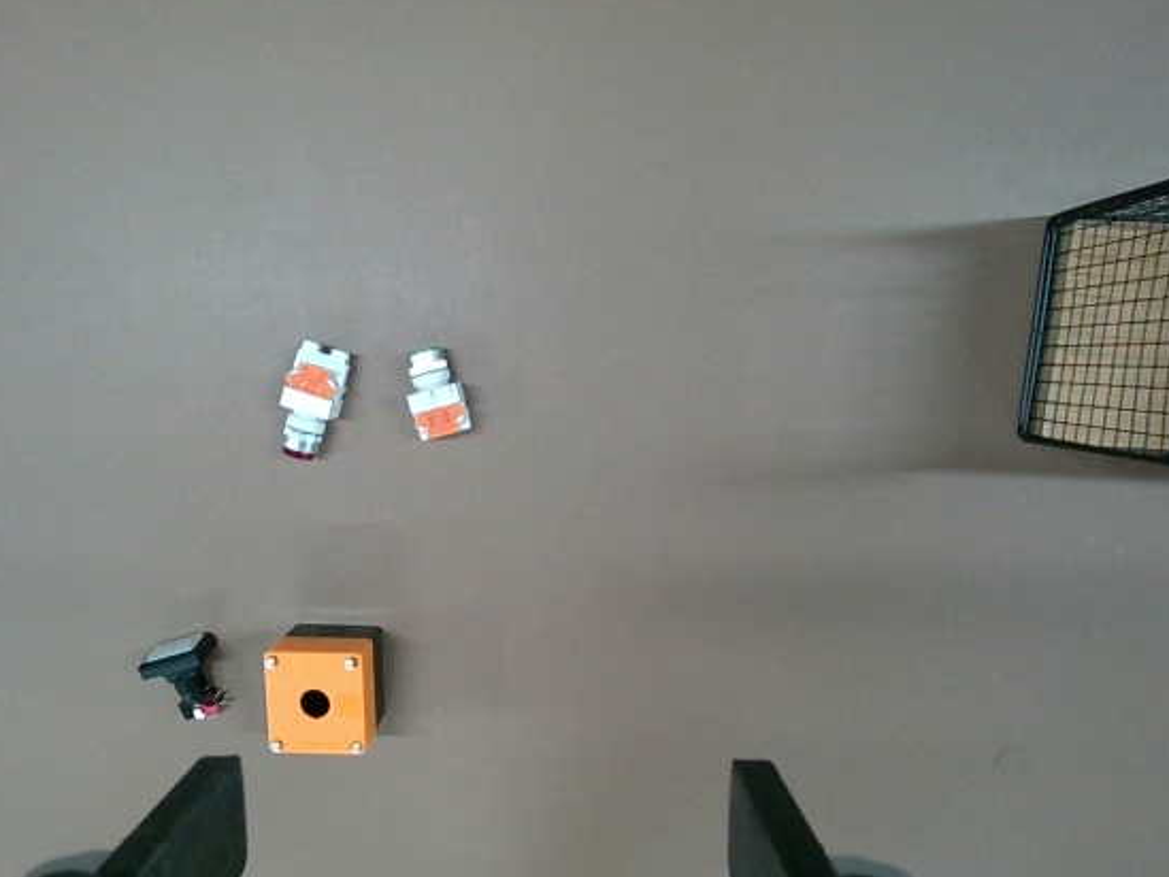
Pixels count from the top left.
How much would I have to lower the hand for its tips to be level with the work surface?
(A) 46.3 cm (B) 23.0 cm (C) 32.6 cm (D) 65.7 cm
(A)
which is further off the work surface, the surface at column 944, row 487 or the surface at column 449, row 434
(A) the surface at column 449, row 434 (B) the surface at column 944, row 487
(A)
